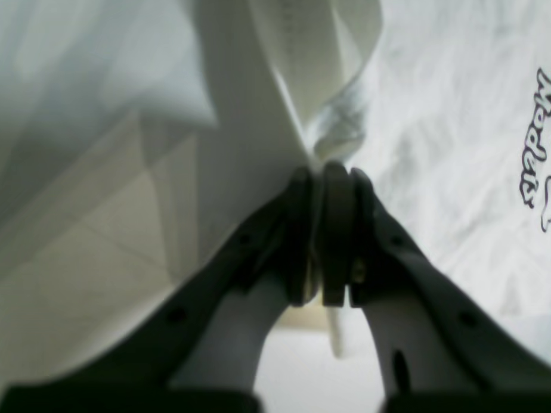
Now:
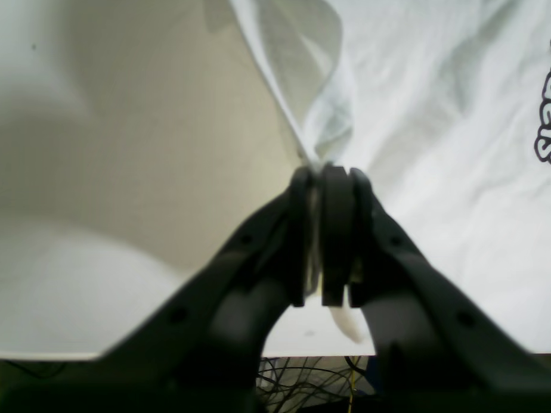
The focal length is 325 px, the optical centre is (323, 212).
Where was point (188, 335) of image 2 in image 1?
on the gripper
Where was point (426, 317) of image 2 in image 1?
on the gripper
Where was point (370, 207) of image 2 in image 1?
on the gripper
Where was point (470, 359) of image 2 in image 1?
on the gripper
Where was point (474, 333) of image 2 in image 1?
on the gripper
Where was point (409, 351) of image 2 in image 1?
on the gripper
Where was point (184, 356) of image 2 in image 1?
on the gripper
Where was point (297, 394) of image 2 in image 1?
out of view
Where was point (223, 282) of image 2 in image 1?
on the gripper
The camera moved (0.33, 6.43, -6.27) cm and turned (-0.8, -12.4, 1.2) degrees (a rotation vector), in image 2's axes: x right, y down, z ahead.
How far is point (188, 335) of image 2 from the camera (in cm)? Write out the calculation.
In image 1: it moves with the camera, so can't triangulate
Depth by eye ≈ 5.7 cm
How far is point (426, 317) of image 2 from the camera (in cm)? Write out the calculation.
In image 1: it moves with the camera, so can't triangulate
Depth by eye ≈ 6.4 cm
